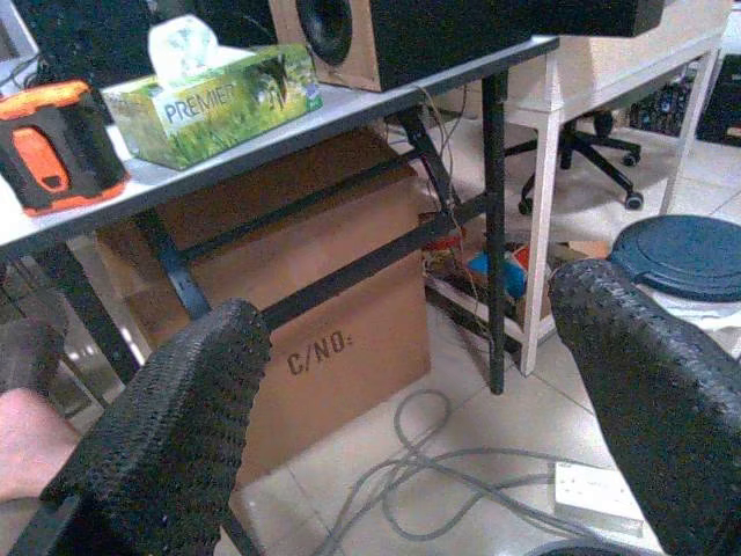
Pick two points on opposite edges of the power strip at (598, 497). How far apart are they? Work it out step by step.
Actual size ≈ 9.4 cm
Edges: (594, 525), (603, 469)
Size in the image = √((603 − 594)² + (525 − 469)²) = 57 px
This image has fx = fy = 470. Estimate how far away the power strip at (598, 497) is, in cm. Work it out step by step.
Distance from the camera = focal length × actual size ÷ size in the image = 470 × 9.4 ÷ 57 = 77.5 cm
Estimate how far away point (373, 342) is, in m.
0.938
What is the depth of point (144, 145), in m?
0.436
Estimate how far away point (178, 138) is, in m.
0.418
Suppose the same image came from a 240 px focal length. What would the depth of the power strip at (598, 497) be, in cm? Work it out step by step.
Distance from the camera = focal length × actual size ÷ size in the image = 240 × 9.4 ÷ 57 = 39.6 cm
